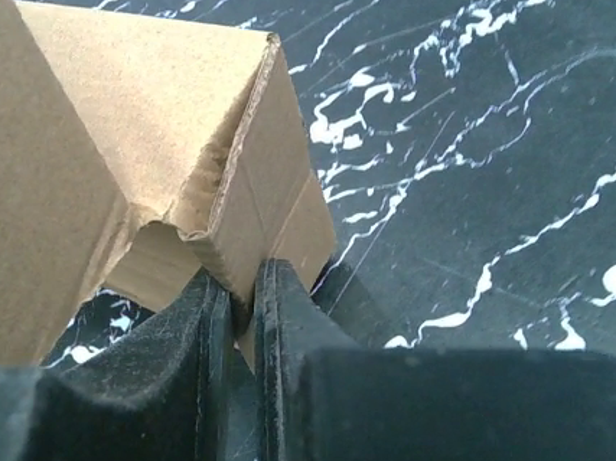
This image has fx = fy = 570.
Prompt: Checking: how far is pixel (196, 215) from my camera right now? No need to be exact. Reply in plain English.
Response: That's 0.11 m.

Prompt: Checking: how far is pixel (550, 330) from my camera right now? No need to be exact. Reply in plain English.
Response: That's 0.17 m.

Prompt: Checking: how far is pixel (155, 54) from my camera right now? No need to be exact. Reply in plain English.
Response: That's 0.12 m.

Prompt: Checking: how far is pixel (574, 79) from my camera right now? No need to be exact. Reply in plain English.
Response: That's 0.21 m.

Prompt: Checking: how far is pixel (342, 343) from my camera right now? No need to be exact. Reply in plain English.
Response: That's 0.09 m.

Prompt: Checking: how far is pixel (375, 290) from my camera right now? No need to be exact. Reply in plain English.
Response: That's 0.19 m.

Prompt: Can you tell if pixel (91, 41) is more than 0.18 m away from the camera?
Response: Nope.

